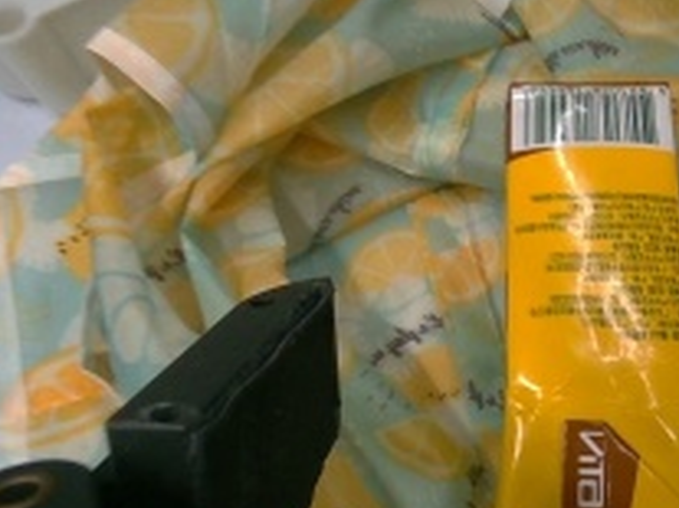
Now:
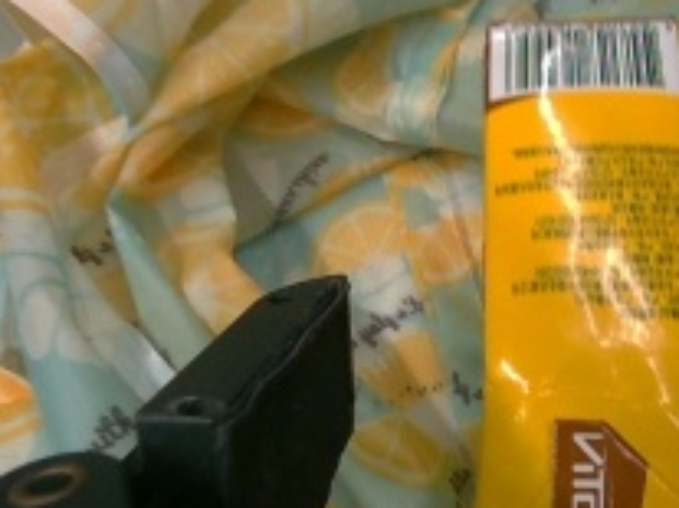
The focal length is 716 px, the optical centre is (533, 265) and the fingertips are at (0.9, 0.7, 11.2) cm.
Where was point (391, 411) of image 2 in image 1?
[419, 413]
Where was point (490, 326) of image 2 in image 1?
[510, 342]
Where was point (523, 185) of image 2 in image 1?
[539, 225]
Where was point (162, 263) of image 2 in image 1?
[225, 282]
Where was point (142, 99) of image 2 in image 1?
[208, 139]
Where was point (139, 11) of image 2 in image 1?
[210, 65]
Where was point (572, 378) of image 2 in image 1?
[579, 387]
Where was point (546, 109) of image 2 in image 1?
[559, 161]
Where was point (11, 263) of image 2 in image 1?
[104, 282]
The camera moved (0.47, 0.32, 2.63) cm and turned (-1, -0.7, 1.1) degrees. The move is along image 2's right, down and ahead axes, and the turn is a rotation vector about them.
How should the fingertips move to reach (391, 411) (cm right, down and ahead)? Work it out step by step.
Match in image 1: (419, 413)
Lens distortion: small
Corrected for the turn = (419, 413) rotated by (1, 0.7, -1.1) degrees = (431, 402)
Shift in x = 431 - 391 = 40 px
Pixels from centre = 431 - 533 = -102 px
Depth = (focal length · move right - pixels from centre · move ahead) / shift = (716 · 0.47 - (-102) · 2.63) / 40 = (336.52 - (-268.26)) / 40 = 604.78 / 40 = 15.1 cm
Right of the camera = (x - centre x) · depth / focal length = (391 - 533) · 15.1 / 716 = -3.0 cm
Down from the camera = (y - centre y) · depth / focal length = (411 - 265) · 15.1 / 716 = 3.1 cm
Offset = (right, down, depth) - fingertips = (-3.0, 3.1, 15.1) - (0.9, 0.7, 11.2) = (-3.9, 2.4, 3.9) cm
Would the fingertips close on that exact spot? no
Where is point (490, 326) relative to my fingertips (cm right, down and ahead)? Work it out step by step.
Match in image 1: (510, 342)
Lens distortion: small
Corrected for the turn = (510, 342) rotated by (1, 0.7, -1.1) degrees = (520, 330)
Shift in x = 520 - 490 = 30 px
Pixels from centre = 520 - 533 = -13 px
Depth = (focal length · move right - pixels from centre · move ahead) / shift = (716 · 0.47 - (-13) · 2.63) / 30 = (336.52 - (-34.19)) / 30 = 370.71 / 30 = 12.4 cm
Right of the camera = (x - centre x) · depth / focal length = (490 - 533) · 12.4 / 716 = -0.7 cm
Down from the camera = (y - centre y) · depth / focal length = (326 - 265) · 12.4 / 716 = 1.1 cm
Offset = (right, down, depth) - fingertips = (-0.7, 1.1, 12.4) - (0.9, 0.7, 11.2) = (-1.6, 0.4, 1.2) cm
Would the fingertips close on that exact spot? maybe
